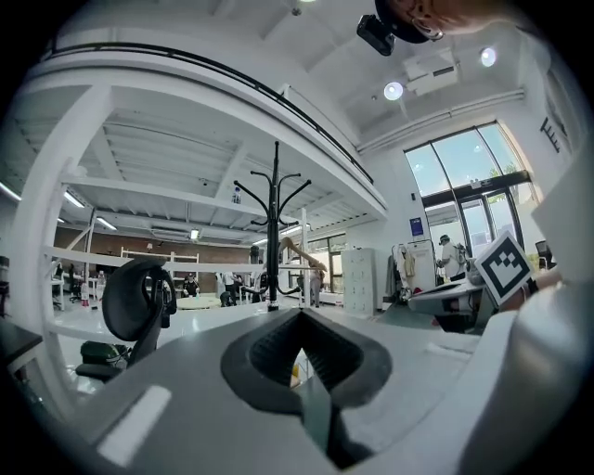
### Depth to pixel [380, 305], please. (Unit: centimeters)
about 330.0 cm

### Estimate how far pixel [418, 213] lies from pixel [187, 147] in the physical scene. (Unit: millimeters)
about 4812 mm

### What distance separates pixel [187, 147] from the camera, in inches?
about 52.1 in

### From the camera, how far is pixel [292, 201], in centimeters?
about 306.0 cm

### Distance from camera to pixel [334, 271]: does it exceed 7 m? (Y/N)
N

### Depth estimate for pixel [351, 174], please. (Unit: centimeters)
about 222.3 cm

